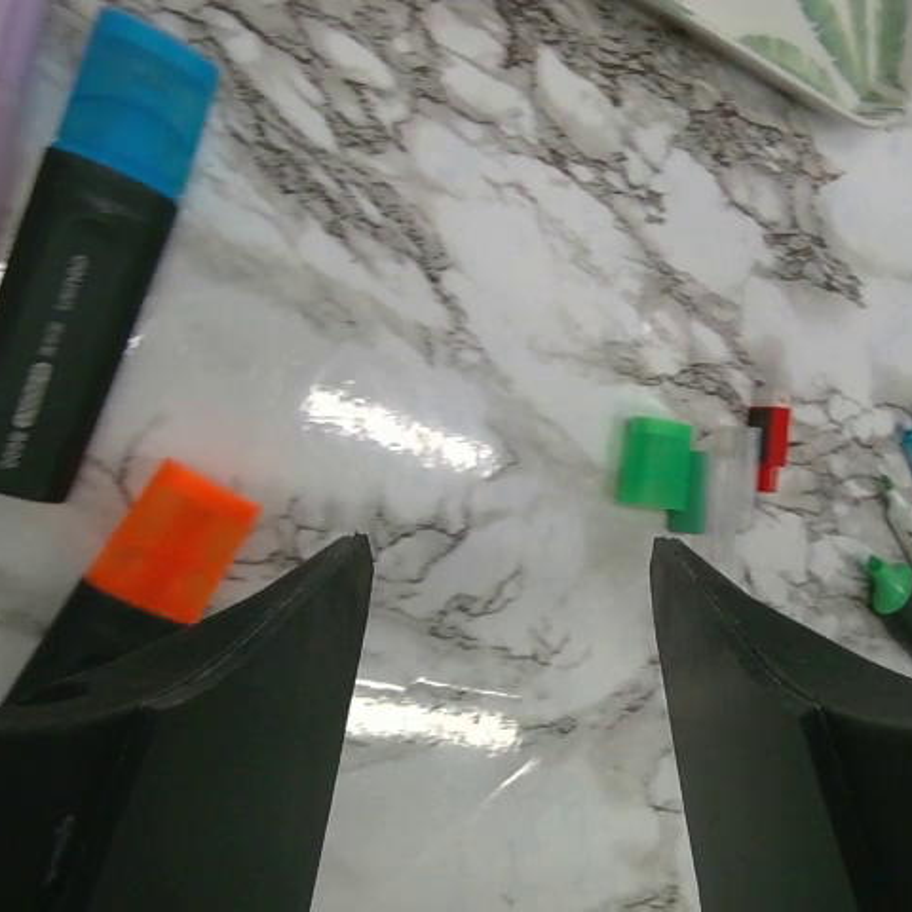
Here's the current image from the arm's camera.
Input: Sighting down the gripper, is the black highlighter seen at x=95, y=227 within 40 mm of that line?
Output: No
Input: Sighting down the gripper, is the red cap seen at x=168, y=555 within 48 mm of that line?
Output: No
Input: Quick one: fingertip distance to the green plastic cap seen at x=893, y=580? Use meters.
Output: approx 0.248 m
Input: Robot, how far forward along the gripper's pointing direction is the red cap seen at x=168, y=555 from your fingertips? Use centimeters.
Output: 1.1 cm from the fingertips.
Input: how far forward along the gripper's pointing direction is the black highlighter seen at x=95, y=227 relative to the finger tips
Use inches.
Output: Something like 2.3 in.
